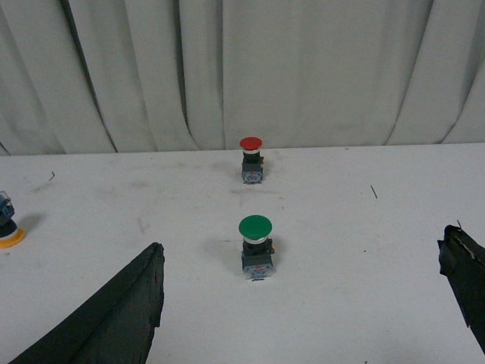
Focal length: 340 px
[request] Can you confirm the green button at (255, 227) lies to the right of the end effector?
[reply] No
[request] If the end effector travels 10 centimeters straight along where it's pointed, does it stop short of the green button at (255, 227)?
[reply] Yes
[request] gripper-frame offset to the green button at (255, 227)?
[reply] Left 1.7 centimeters, down 18.7 centimeters, forward 23.1 centimeters
